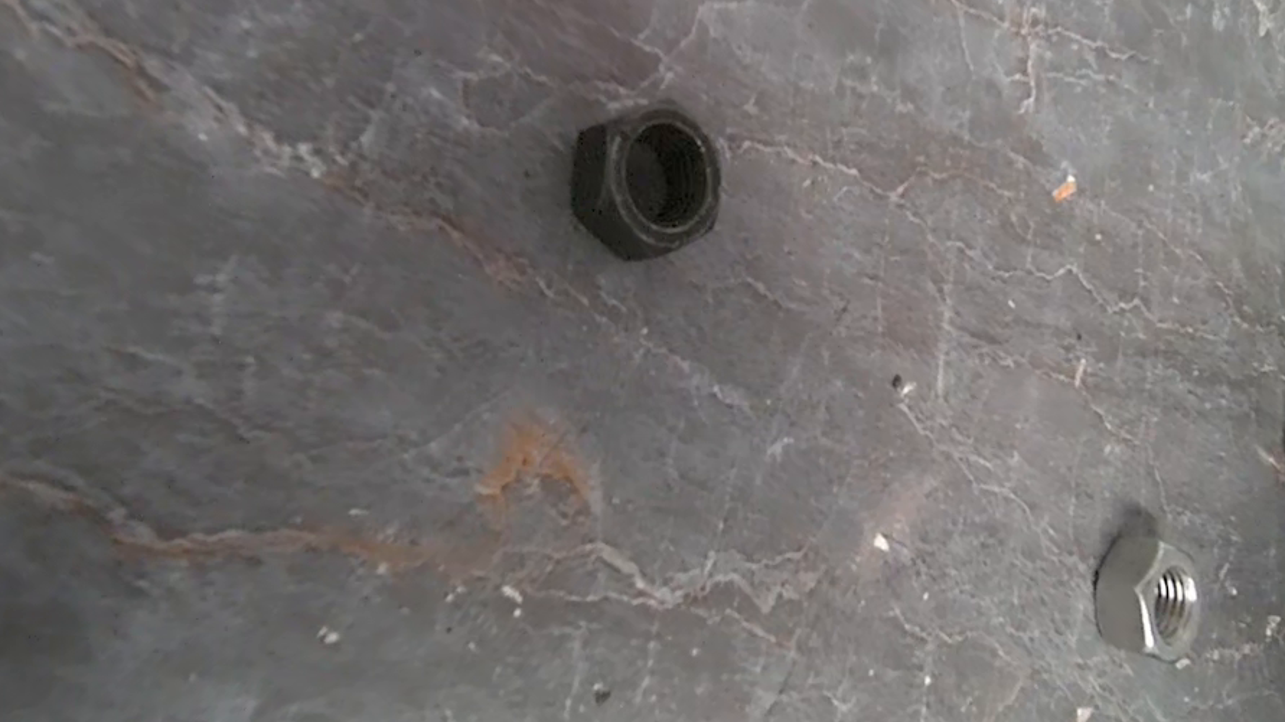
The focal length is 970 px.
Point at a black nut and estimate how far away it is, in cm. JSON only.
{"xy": [642, 166], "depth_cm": 15.1}
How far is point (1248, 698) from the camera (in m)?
0.261
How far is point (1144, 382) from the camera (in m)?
0.238
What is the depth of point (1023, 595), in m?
0.209
